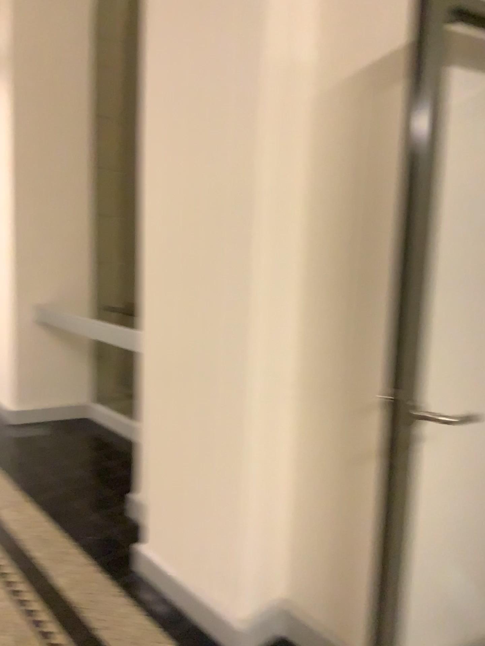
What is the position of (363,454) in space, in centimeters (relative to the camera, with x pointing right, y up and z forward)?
(40, -44, 179)

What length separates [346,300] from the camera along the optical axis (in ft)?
5.95

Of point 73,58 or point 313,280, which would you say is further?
point 73,58

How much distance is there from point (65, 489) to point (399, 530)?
2.31 m

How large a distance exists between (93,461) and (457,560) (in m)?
2.49

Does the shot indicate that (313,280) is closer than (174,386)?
Yes

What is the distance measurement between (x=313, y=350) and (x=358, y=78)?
91 cm

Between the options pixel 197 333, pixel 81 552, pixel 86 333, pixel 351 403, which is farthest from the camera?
pixel 86 333

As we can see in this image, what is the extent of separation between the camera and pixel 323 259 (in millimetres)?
1873

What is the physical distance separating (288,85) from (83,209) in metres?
2.99

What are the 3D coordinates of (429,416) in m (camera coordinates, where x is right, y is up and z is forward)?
(0.53, -0.27, 1.55)

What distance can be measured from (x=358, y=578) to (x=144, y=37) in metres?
2.22

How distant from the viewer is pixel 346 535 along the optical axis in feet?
6.09

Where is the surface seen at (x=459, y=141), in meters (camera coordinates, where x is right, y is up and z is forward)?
(0.64, 0.53, 1.59)

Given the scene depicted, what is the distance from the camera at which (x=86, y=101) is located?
168 inches

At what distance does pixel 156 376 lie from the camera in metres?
2.26

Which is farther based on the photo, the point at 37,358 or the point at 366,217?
the point at 37,358

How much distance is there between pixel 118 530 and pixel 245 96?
2.14 m

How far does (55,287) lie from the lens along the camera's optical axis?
14.1 feet

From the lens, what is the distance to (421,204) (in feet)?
4.39

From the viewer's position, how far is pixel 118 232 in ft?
15.1

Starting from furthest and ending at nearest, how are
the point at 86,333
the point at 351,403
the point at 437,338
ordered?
1. the point at 86,333
2. the point at 351,403
3. the point at 437,338

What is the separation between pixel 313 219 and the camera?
1893 millimetres
